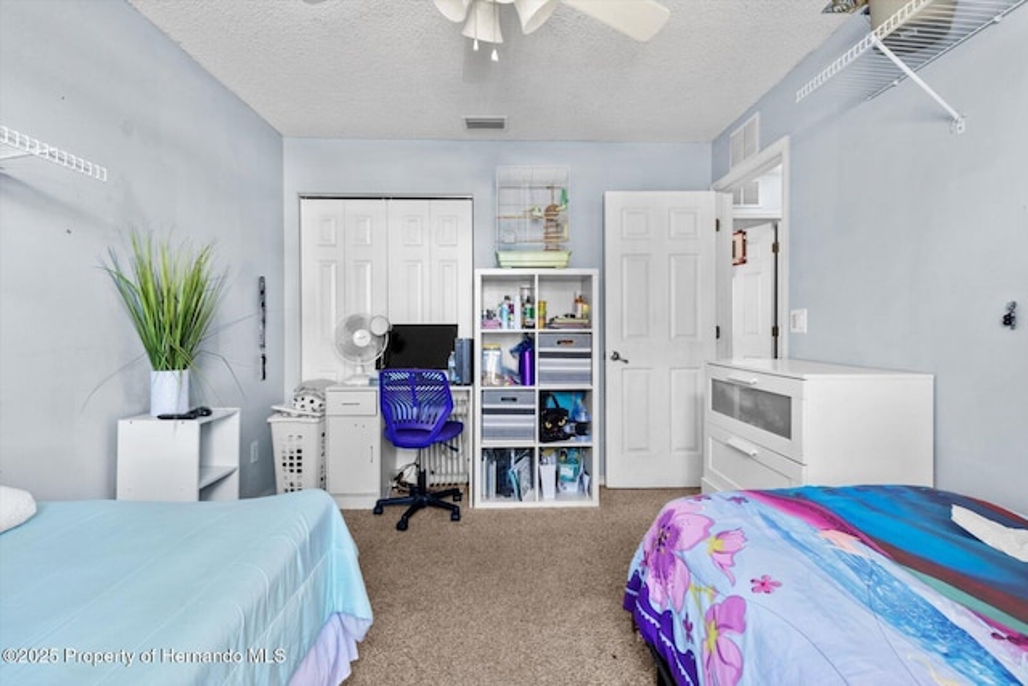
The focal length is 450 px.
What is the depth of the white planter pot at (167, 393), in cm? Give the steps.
Edge pixels: (169, 370), (169, 415)
Real size ≈ 19.6 cm
Size in pixels = 415 - 370 = 45 px
Depth = focal length * real size / size in pixels = 450 * 19.6 / 45 = 196.0 cm
